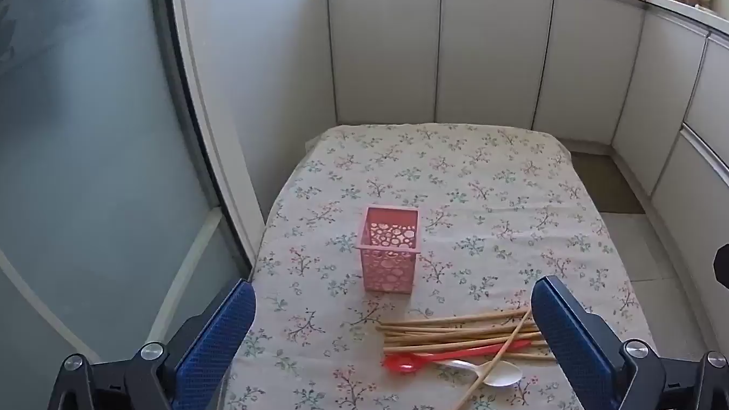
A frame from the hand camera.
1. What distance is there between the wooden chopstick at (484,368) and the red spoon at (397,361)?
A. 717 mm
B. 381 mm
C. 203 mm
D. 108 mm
D. 108 mm
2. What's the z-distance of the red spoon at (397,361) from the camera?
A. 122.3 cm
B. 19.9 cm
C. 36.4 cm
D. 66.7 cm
C. 36.4 cm
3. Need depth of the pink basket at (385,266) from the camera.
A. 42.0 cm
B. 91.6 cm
A. 42.0 cm
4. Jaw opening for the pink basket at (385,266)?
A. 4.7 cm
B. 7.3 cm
B. 7.3 cm
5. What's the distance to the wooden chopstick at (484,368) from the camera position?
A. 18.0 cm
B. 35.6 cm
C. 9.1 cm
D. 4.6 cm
B. 35.6 cm
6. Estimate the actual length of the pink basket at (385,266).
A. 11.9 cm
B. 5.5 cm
A. 11.9 cm
